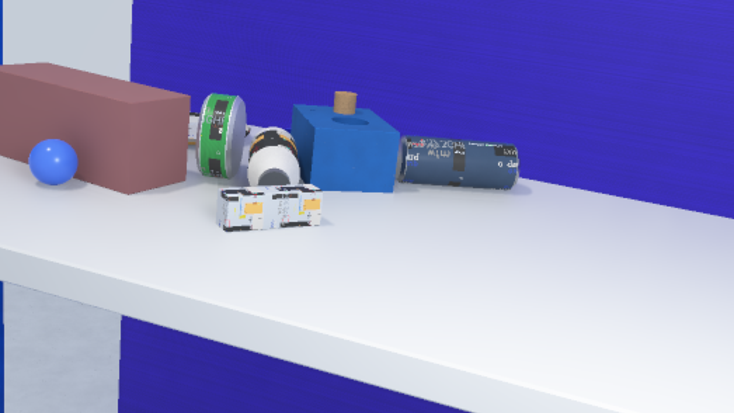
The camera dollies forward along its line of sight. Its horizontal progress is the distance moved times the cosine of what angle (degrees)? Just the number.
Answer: 16
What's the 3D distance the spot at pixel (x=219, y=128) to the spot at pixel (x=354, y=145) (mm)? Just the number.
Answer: 137
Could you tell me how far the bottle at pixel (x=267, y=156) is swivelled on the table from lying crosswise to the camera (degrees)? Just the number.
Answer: 84
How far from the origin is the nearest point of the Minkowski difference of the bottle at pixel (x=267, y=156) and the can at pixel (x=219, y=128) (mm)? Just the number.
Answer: 6
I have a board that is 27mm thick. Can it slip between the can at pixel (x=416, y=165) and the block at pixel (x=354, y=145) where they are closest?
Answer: no
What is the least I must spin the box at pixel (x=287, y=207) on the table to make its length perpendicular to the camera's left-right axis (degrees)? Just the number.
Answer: 57
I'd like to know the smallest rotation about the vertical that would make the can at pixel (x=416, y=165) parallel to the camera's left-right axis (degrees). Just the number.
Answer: 8
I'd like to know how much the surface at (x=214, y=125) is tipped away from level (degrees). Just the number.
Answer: 64
